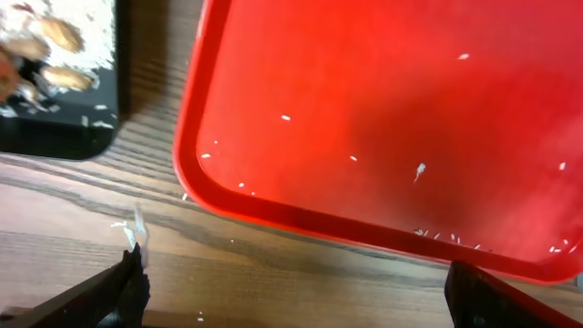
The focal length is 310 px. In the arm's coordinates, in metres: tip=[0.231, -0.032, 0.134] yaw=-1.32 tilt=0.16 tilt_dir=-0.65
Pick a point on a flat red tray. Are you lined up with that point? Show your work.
Flat red tray: pixel (393, 106)
Going straight down, the gripper lands at: (271, 140)
Error right in the picture ≈ 0.092 m
Error up in the picture ≈ 0.025 m
Picture right, in the arm's axes = (cos(yaw), sin(yaw)) = (cos(-1.32), sin(-1.32)) = (0.248, -0.969)
Picture up, in the arm's axes = (-sin(yaw), cos(yaw)) = (0.969, 0.248)
Move = error right × picture right + error up × picture up = 0.092 × (0.248, -0.969) + 0.025 × (0.969, 0.248) = (0.047, -0.083) m
Target = tip + move = (0.231, -0.032) + (0.047, -0.083) = (0.278, -0.115) m
Length of the move = √(0.047² + (-0.083)²) = 0.095 m
Lined up (within 0.02 m)? 0.095 ≥ 0.02, so no
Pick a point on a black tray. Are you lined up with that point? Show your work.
Black tray: pixel (55, 135)
Going straight down, the gripper lands at: (271, 140)
Error right in the picture ≈ -0.142 m
Error up in the picture ≈ 0.010 m
Picture right, in the arm's axes = (cos(yaw), sin(yaw)) = (cos(-1.32), sin(-1.32)) = (0.248, -0.969)
Picture up, in the arm's axes = (-sin(yaw), cos(yaw)) = (0.969, 0.248)
Move = error right × picture right + error up × picture up = -0.142 × (0.248, -0.969) + 0.010 × (0.969, 0.248) = (-0.026, 0.140) m
Target = tip + move = (0.231, -0.032) + (-0.026, 0.140) = (0.205, 0.108) m
Length of the move = √((-0.026)² + 0.140²) = 0.142 m
Lined up (within 0.02 m)? 0.142 ≥ 0.02, so no
